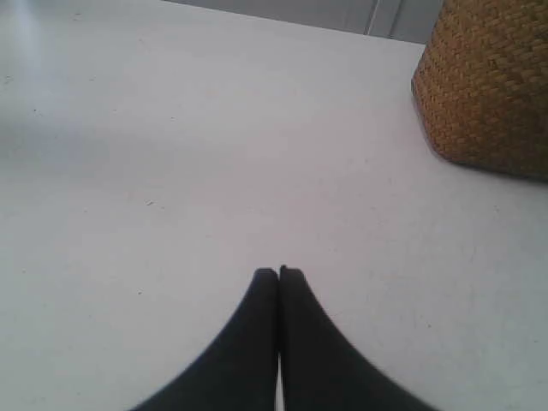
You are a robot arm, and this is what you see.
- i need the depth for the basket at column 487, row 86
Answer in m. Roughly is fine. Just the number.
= 0.39
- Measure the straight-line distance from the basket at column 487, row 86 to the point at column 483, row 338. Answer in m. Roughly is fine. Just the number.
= 0.23
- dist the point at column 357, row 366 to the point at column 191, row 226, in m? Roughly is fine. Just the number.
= 0.25
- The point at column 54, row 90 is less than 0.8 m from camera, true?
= Yes
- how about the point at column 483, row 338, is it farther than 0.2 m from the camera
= Yes
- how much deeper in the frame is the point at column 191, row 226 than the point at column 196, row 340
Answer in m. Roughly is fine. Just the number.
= 0.07
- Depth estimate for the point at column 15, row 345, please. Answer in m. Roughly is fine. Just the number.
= 0.23
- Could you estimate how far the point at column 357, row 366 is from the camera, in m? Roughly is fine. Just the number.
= 0.07
